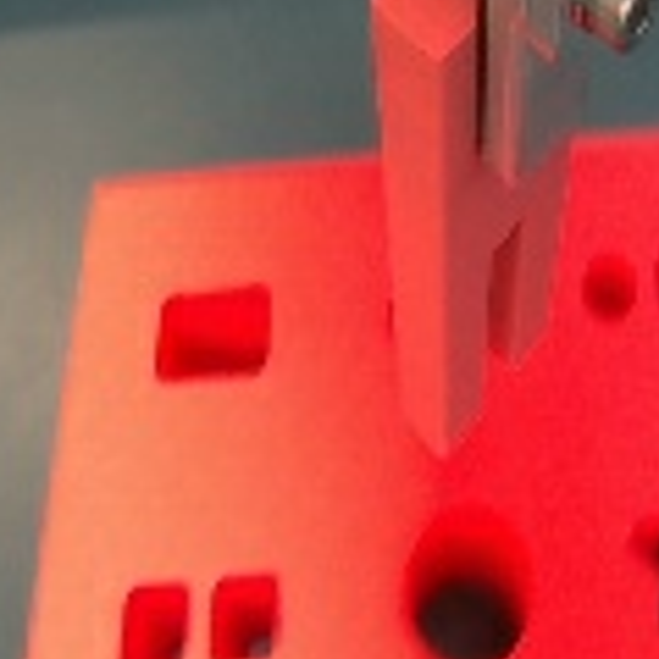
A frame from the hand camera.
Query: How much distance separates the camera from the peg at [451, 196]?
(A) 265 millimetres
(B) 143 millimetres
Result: B
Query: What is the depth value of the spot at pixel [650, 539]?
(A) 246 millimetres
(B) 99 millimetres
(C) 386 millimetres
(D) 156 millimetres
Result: A
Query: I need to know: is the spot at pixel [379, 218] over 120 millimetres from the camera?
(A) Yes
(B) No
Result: A
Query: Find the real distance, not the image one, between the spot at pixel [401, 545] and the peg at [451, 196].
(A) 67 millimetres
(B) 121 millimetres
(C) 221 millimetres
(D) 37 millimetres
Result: B
